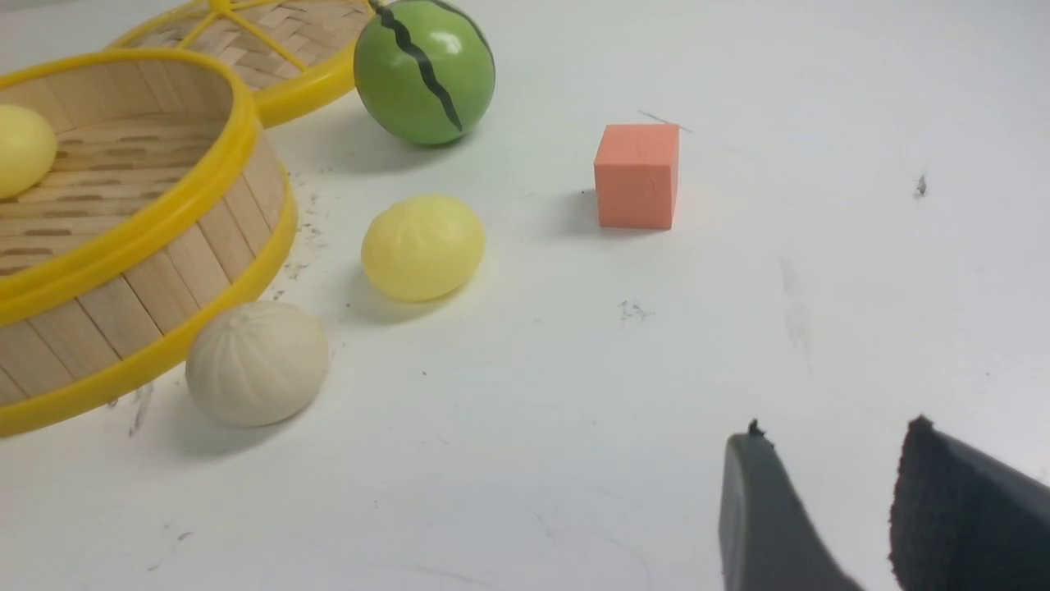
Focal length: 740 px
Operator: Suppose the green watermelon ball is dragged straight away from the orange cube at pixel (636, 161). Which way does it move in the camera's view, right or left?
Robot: left
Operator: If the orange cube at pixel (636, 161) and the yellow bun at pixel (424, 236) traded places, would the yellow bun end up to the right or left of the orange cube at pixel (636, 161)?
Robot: right
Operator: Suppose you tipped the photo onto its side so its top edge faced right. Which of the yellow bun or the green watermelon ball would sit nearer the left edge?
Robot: the yellow bun
